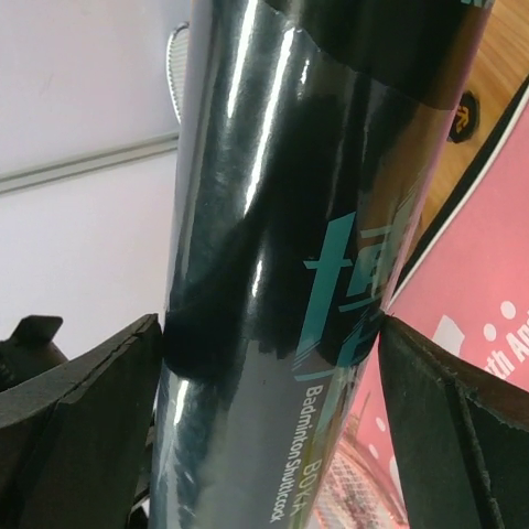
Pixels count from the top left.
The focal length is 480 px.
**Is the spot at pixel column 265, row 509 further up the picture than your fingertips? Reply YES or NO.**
NO

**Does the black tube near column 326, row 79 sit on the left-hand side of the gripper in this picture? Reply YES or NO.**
NO

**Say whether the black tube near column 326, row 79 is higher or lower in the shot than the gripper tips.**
higher

